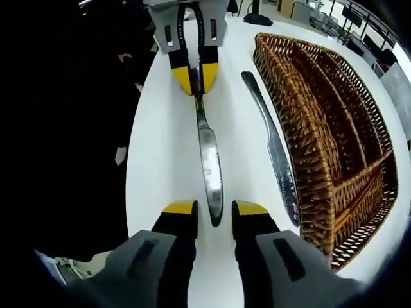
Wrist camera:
Prompt: Which has the larger depth value, the point at (227,133) or the point at (213,209)? Reply in plain English.
Response: I'd go with the point at (227,133).

Prompt: Measure the straight-line distance from the point at (300,149) to the point at (219,43). Reply in plain English.
Response: 0.148 metres

Prompt: how far away is the point at (219,43) from the camera in this shot
Reply in plain English.
Response: About 0.128 metres.

Prompt: Please compare the point at (261,44) and the point at (247,191) and say which is nearer to the camera. Reply in plain English.
Response: The point at (247,191), by the look of it.

Prompt: camera to the point at (300,149) distance pls
Reply in plain English.
Response: 0.119 metres.

Prompt: What's the spatial distance between the point at (261,44) and the point at (213,209)? Reply in plain English.
Response: 0.232 metres

